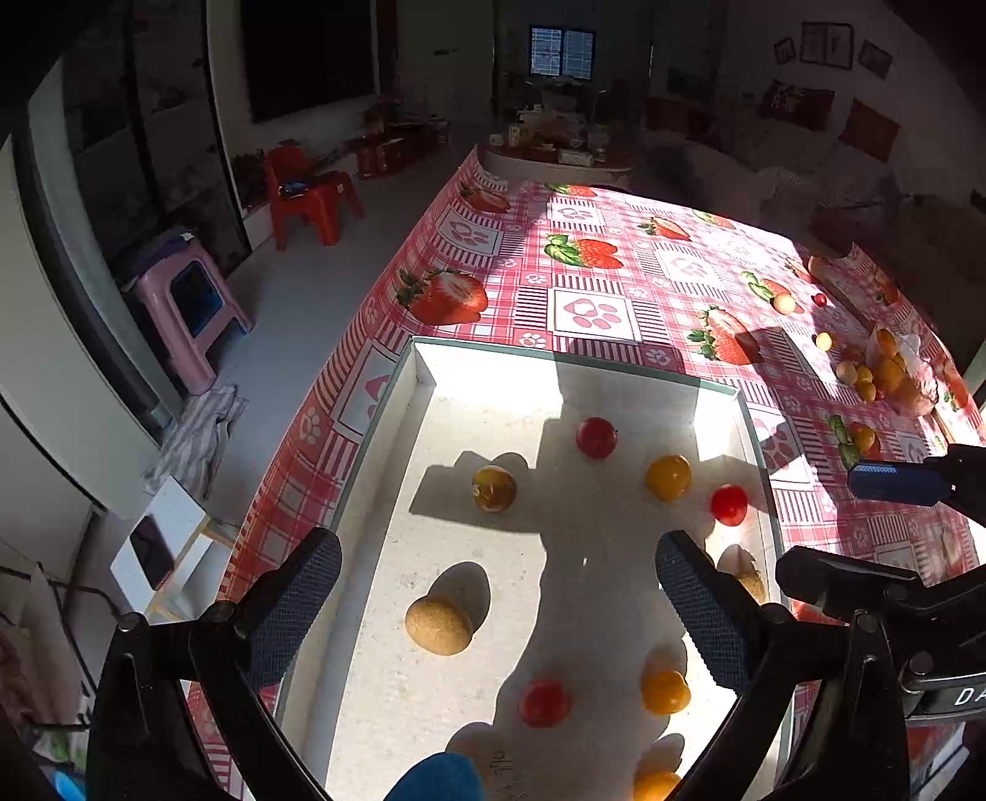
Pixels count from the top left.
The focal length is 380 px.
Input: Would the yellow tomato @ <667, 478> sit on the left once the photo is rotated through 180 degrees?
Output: yes
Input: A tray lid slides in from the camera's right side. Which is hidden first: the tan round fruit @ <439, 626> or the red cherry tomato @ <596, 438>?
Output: the red cherry tomato
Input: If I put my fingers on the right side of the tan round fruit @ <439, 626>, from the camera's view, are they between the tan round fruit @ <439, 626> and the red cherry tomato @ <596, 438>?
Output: yes
